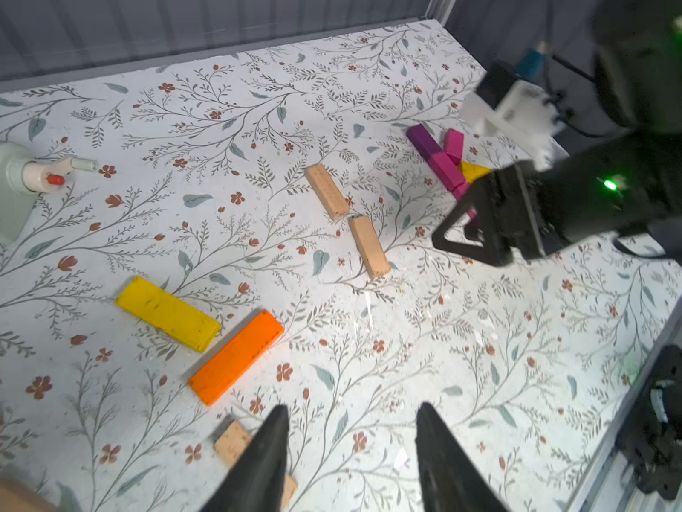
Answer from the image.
Q1. Between the tan block at x=232, y=439 and the purple block at x=422, y=137, which sits farther from the robot's fingertips?
A1. purple block

Q2. To reach the yellow block at x=167, y=312, which way would the purple block at x=422, y=137 need to slide across the image, right or left?
A2. left

Q3. In the camera view, which way is the orange block at x=236, y=357 from the purple block at x=422, y=137: left or right?
A3. left

Q4. is the yellow block at x=167, y=312 down or up from the tan block at x=232, y=439 in the photo? one word answer
A4. up

Q5. compared to the yellow block at x=167, y=312, is the purple block at x=422, y=137 farther from or closer to the camera?
A5. farther

